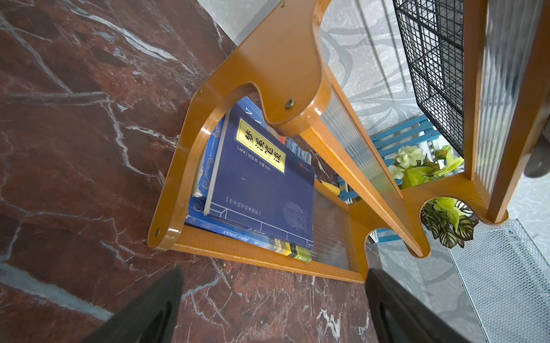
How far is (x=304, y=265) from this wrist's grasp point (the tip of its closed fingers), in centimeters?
21.6

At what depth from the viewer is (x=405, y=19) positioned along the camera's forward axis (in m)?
0.367

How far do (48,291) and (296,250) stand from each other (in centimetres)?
23.4

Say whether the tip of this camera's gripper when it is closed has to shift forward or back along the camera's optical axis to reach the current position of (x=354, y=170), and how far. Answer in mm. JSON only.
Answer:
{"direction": "forward", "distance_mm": 62}

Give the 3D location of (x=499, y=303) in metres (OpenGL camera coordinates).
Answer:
(0.660, -0.364, -0.561)

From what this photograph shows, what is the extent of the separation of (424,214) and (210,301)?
65.6 centimetres

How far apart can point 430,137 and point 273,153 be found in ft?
1.682

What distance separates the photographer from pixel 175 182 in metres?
0.167

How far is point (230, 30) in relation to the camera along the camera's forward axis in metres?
0.399

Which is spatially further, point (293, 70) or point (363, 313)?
point (363, 313)

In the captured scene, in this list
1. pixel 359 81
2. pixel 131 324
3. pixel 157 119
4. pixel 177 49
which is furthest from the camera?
pixel 359 81

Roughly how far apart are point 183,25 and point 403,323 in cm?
38.8

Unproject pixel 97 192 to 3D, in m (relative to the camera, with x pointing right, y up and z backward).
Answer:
(-0.138, -0.016, -0.150)

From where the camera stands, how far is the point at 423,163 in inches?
20.44

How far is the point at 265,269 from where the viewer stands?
0.261 meters

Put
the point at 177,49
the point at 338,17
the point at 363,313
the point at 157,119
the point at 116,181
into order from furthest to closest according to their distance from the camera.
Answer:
the point at 363,313
the point at 338,17
the point at 177,49
the point at 157,119
the point at 116,181

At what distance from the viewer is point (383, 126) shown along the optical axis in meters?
0.635

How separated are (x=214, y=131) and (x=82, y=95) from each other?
0.110 m

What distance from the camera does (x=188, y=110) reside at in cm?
22.6

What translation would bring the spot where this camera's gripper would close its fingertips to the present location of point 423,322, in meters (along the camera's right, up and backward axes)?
(0.047, 0.006, 0.036)

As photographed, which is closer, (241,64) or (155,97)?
(241,64)

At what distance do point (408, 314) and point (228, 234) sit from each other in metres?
0.163

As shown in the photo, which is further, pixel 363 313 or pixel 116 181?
pixel 363 313

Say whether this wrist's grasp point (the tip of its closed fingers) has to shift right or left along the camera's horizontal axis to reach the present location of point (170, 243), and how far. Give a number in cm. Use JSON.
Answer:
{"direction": "left", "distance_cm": 8.1}

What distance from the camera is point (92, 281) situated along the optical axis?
13.2 centimetres

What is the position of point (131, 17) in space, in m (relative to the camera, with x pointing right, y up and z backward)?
(-0.168, 0.170, -0.226)

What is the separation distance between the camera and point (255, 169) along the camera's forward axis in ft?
0.761
